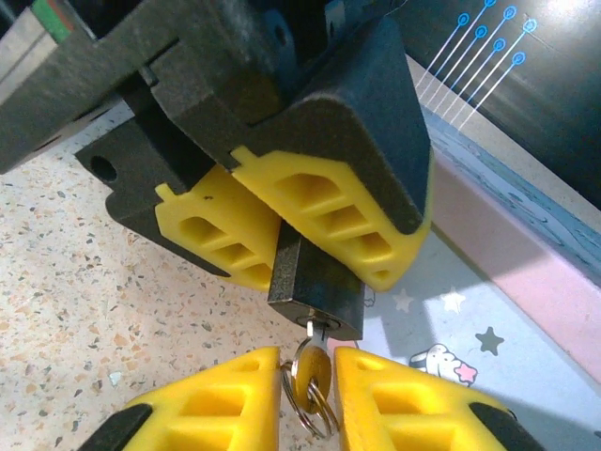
> the depth at the key located at (x=314, y=362)?
[A] 5 cm
[B] 3 cm
[C] 9 cm
[C] 9 cm
> what is distance of the speckled table located at (x=74, y=310) to the camera
[A] 14 cm
[B] 54 cm
[C] 27 cm
[A] 14 cm
> Give me the direct distance from the pale cartoon-printed tin located at (x=487, y=285) to the padlock located at (x=319, y=294).
[A] 13 cm
[B] 6 cm
[C] 5 cm
[D] 9 cm
[C] 5 cm
> For this photo, is point (x=309, y=324) or point (x=361, y=434) closer to the camera?
[A] point (x=309, y=324)
[B] point (x=361, y=434)
[B] point (x=361, y=434)
> The speckled table located at (x=74, y=310) and the key located at (x=314, y=362): distance?
[A] 10 cm
[B] 2 cm
[C] 5 cm
[A] 10 cm
